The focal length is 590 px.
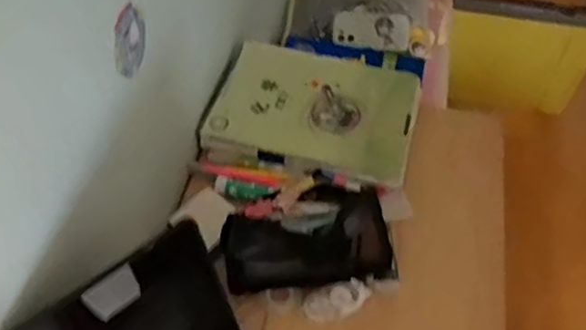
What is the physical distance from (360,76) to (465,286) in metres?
0.36

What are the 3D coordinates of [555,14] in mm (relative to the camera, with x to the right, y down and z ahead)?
(723, -415, 1619)

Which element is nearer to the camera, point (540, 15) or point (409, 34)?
point (409, 34)

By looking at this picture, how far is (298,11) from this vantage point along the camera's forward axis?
133.9 centimetres

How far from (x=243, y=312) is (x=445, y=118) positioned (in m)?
0.41

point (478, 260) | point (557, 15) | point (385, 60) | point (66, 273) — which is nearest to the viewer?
point (66, 273)

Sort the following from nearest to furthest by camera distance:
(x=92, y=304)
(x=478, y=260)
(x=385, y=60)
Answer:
(x=92, y=304)
(x=478, y=260)
(x=385, y=60)

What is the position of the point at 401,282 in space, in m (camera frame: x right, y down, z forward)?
(0.139, 0.149, 0.752)

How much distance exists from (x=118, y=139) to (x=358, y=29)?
27.98 inches

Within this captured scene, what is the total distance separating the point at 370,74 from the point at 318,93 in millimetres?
86

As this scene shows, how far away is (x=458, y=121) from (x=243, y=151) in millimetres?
320

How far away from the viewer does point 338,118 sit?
0.88 metres

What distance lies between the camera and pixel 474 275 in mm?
775

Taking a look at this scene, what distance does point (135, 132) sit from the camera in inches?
31.13

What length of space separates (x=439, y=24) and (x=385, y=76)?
0.50 meters

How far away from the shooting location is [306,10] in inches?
52.51

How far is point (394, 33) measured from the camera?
1308mm

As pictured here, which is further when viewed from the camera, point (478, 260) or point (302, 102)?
point (302, 102)

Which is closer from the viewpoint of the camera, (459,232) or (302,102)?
(459,232)

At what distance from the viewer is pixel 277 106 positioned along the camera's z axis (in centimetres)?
90.1

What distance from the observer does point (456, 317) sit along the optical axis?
75.6cm

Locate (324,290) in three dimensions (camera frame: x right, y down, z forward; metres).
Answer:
(0.039, 0.153, 0.721)

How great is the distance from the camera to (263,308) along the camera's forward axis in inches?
28.60
